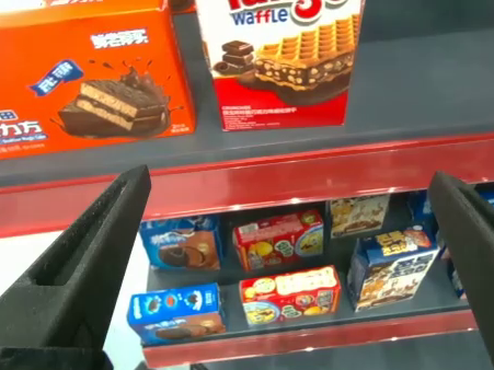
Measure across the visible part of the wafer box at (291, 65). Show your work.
True size ≈ 8.7 cm
Endpoints: (209, 65), (353, 65)
Size in the image = 353 - 209 = 144 px
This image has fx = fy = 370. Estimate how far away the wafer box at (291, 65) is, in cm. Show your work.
Distance = focal length × true size / size in the image = 370 × 8.7 / 144 = 22.4 cm
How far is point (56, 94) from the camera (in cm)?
22.3
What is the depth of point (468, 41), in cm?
33.5
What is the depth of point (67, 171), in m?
0.247
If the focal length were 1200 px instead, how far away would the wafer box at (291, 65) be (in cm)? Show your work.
Distance = focal length × true size / size in the image = 1200 × 8.7 / 144 = 72.5 cm
